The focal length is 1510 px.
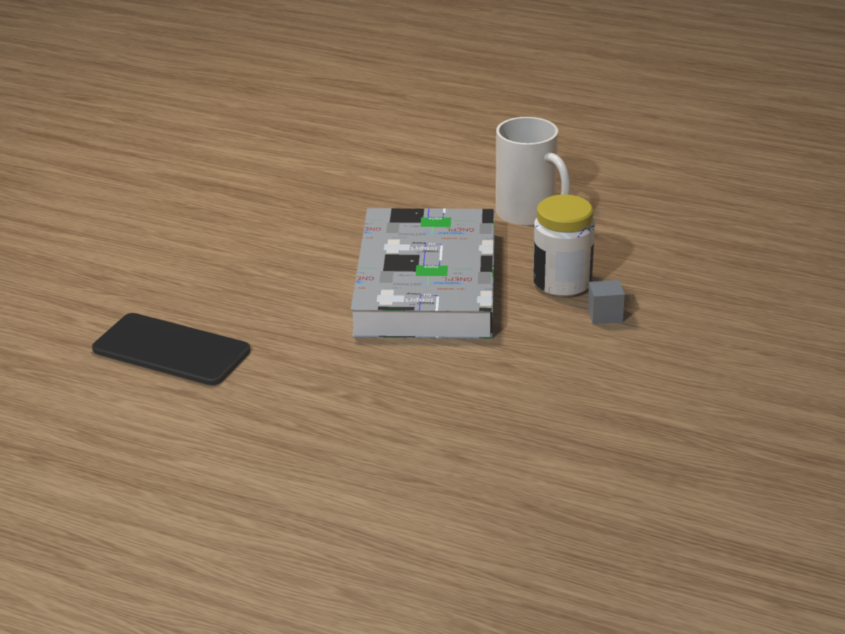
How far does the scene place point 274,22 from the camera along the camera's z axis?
89.84 inches

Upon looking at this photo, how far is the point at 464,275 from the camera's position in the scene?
1602mm

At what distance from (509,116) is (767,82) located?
370mm

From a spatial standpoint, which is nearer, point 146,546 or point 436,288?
point 146,546

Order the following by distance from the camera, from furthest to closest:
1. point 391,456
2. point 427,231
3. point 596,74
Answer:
point 596,74, point 427,231, point 391,456

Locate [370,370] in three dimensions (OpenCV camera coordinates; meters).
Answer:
(-0.052, 0.054, 1.519)

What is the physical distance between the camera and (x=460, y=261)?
1.626m

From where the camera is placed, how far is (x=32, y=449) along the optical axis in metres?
1.423

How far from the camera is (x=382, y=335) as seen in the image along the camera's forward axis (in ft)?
5.149

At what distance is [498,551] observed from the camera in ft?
4.241

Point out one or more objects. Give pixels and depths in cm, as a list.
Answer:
- jar [563,245]: 158.4 cm
- book [425,274]: 160.6 cm

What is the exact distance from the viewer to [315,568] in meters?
1.280

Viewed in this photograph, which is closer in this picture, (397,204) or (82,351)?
(82,351)

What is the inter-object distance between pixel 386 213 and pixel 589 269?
0.251 meters

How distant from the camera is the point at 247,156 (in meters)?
1.915

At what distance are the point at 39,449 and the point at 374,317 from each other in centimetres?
36.1

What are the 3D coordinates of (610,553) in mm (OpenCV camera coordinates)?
(160, 202, 1288)

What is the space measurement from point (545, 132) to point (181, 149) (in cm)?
48.6
